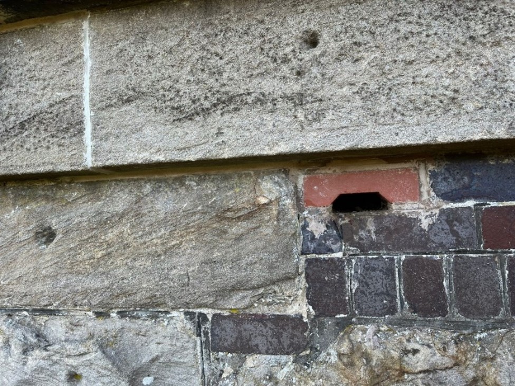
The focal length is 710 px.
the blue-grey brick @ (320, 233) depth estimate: 1.24 m
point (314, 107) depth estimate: 1.17 m
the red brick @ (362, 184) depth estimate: 1.23 m
